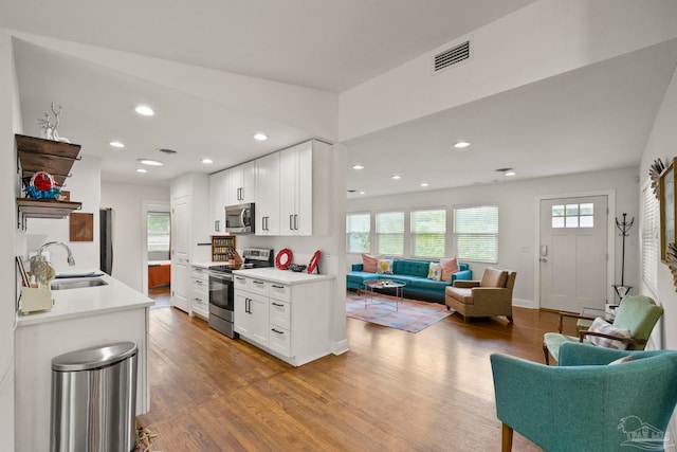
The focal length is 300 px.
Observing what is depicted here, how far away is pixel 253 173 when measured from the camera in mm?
4238

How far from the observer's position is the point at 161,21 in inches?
71.1

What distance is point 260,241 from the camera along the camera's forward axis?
4781 millimetres

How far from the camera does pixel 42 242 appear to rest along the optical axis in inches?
148

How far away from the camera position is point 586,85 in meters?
2.01

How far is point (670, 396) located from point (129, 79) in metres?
3.50

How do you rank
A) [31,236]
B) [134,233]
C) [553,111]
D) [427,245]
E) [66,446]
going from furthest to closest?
1. [427,245]
2. [134,233]
3. [31,236]
4. [553,111]
5. [66,446]

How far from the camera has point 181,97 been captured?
2.36 metres

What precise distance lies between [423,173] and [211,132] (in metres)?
3.43

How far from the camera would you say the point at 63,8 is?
1.62 meters

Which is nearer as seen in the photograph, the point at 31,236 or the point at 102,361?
the point at 102,361

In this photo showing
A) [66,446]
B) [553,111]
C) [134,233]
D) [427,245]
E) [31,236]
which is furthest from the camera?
[427,245]

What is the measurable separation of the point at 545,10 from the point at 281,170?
2811 mm

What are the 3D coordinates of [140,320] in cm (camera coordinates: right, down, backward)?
(-135, 64, -204)

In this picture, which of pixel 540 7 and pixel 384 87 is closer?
pixel 540 7

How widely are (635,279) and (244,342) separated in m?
5.91

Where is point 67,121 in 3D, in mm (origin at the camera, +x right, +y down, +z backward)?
(-2567, -991, -2836)

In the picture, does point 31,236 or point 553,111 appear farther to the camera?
point 31,236

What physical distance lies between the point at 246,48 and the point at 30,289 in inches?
80.9

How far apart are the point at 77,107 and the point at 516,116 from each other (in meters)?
3.75

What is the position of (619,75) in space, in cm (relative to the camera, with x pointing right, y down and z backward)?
(176, -94, -188)

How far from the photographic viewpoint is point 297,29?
199cm

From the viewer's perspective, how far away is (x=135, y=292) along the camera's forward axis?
240cm
